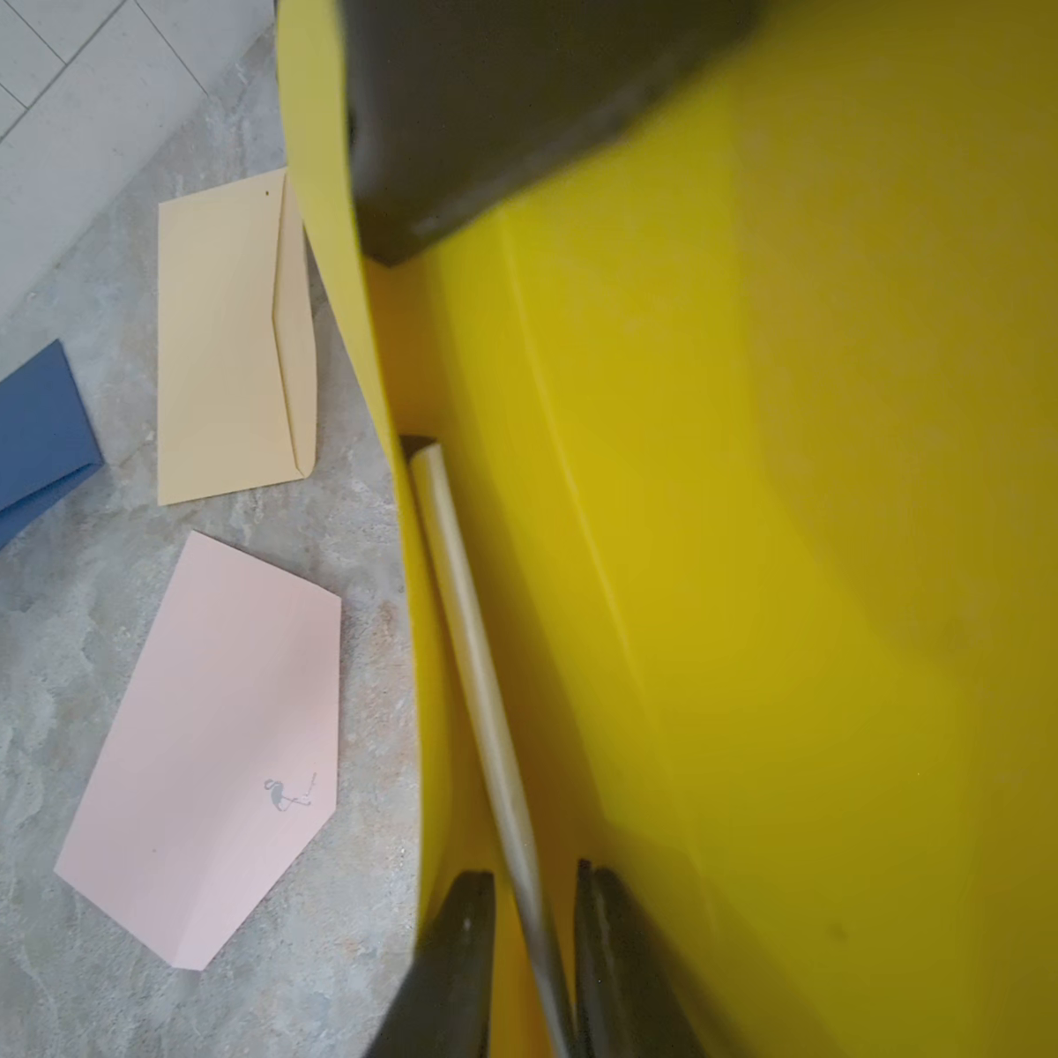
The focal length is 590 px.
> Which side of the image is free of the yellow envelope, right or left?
right
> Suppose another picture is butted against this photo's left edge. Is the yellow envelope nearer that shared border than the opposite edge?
yes
